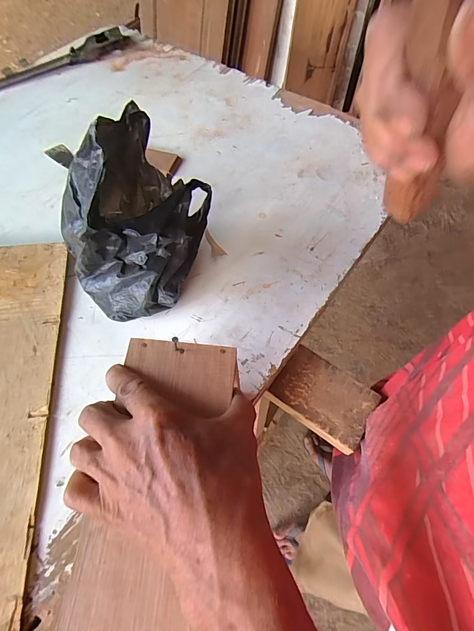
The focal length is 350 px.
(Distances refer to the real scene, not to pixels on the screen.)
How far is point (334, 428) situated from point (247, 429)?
9.52 inches

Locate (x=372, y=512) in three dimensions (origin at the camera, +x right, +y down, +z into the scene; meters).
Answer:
(0.126, 0.183, 0.329)

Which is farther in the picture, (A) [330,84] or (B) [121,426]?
(A) [330,84]

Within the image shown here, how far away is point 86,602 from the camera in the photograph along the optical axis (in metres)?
0.219

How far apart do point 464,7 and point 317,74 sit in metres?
1.976

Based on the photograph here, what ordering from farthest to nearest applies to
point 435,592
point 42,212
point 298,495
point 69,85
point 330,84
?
point 330,84 → point 298,495 → point 69,85 → point 42,212 → point 435,592

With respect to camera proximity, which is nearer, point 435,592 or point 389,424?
point 435,592

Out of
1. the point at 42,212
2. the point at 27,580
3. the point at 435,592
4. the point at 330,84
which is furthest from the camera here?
the point at 330,84

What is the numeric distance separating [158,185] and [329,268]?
27.1 centimetres

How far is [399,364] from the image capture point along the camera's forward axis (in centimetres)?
140.7

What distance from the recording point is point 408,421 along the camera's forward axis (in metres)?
0.323

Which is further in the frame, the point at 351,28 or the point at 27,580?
the point at 351,28

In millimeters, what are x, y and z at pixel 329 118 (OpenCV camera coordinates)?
(189, -401, 720)

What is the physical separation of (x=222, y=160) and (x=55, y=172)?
0.307 metres

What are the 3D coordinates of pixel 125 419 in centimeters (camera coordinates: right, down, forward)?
(-7.7, 7.2, 24.4)

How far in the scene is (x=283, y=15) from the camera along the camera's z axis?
1687 millimetres

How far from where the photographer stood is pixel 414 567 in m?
0.256

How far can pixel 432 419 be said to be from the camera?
10.98 inches

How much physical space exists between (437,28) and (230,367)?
0.232 m

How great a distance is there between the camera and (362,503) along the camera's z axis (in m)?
0.352

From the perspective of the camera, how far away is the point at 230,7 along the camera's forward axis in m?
1.738

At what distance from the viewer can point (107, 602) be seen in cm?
21.8

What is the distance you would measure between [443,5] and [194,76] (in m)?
0.793
